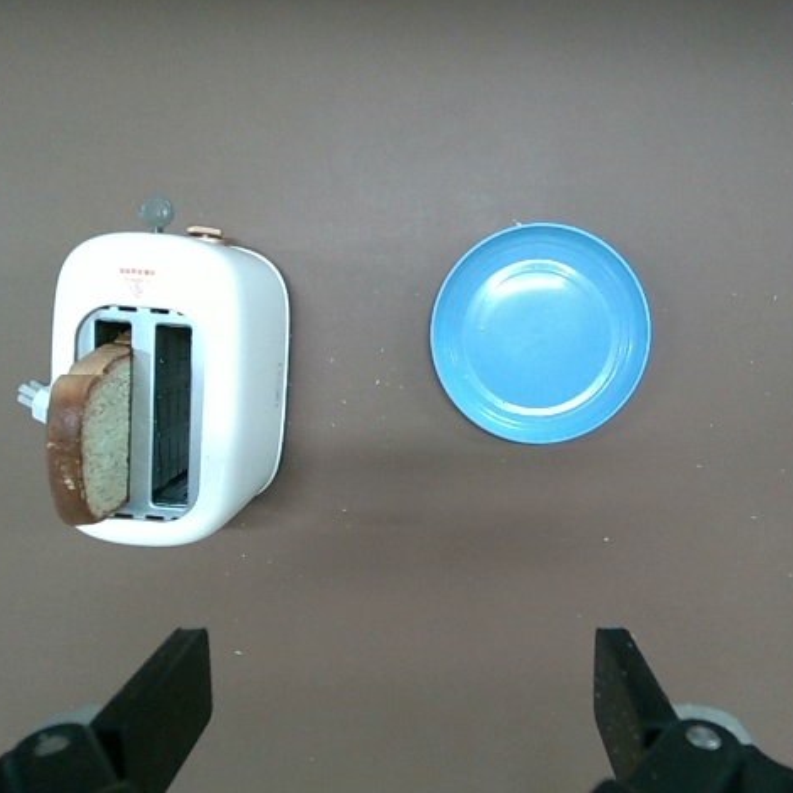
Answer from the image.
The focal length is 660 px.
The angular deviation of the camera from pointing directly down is 8 degrees.
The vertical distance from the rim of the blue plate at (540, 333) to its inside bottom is 1.8 centimetres.
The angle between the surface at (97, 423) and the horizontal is 85 degrees.
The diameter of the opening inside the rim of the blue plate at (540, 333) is 18.5 centimetres.
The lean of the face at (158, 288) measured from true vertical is 86 degrees.
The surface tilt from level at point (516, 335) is 1 degree.
